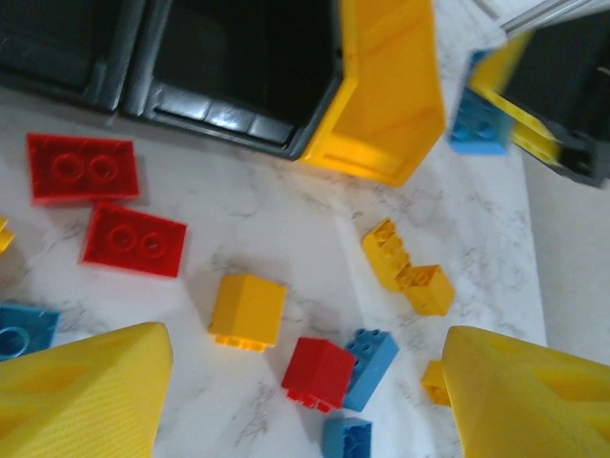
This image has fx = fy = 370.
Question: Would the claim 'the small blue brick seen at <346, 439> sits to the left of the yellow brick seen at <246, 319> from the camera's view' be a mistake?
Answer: Yes

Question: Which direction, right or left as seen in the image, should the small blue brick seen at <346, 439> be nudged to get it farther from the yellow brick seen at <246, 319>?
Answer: Right

